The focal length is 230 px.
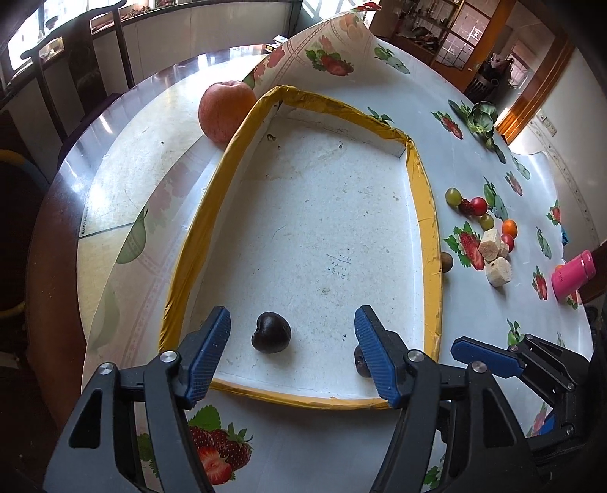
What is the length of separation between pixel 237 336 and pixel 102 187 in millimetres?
254

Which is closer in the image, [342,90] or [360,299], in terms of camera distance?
[360,299]

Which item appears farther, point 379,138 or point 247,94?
point 379,138

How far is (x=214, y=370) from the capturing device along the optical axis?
83 millimetres

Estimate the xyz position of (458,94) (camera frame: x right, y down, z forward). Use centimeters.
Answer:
(42.1, -39.4, 38.1)

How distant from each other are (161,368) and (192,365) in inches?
0.46

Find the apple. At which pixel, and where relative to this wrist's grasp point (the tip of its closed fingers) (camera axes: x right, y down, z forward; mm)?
(227, 110), offset (-64, -172, 66)

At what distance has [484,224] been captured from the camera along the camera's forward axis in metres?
0.261

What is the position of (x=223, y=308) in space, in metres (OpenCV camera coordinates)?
(-0.034, 0.029, 0.109)

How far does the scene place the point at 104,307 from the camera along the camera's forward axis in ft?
0.339

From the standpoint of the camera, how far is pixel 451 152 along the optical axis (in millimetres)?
305

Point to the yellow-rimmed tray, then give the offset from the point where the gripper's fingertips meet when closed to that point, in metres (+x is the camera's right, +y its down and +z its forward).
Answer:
(426, 212), offset (0.133, -0.071, 0.073)

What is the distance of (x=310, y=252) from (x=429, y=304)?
0.367 feet

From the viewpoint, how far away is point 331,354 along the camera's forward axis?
0.517 feet

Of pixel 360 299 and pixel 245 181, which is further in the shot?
pixel 245 181

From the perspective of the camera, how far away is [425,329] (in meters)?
0.162

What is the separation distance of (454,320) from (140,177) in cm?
39.1

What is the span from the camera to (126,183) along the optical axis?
8.89 inches

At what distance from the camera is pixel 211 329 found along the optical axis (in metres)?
0.092
